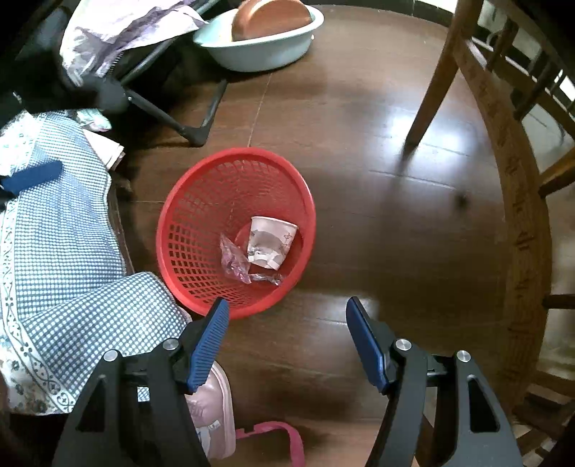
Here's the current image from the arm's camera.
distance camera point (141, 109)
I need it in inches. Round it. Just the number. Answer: 13
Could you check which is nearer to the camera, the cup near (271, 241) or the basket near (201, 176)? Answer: basket
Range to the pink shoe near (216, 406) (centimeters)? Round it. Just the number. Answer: 32
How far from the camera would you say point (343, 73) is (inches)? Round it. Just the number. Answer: 19
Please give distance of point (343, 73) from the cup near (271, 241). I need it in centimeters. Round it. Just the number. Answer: 52
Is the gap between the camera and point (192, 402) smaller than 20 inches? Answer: yep
